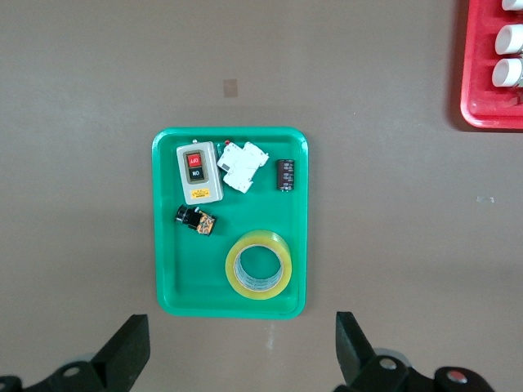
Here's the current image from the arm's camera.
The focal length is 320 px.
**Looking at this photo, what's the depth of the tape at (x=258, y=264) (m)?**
Around 0.57 metres.

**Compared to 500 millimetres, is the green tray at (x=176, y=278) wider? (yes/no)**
No.

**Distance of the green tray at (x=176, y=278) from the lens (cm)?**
Around 59 centimetres.

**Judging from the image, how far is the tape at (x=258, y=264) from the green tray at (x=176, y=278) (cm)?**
Around 16 centimetres.

